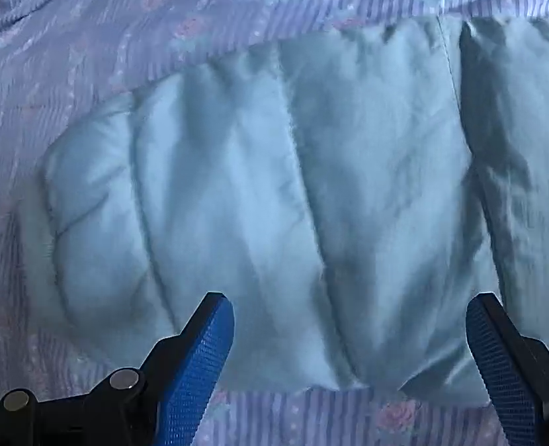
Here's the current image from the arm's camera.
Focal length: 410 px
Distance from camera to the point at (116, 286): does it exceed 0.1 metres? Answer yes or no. yes
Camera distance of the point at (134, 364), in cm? 19.0 centimetres
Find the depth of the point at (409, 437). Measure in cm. 18.2 centimetres
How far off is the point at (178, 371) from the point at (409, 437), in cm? 15.5 centimetres
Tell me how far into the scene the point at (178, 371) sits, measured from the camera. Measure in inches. 3.2 inches
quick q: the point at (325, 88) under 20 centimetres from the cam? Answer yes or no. yes
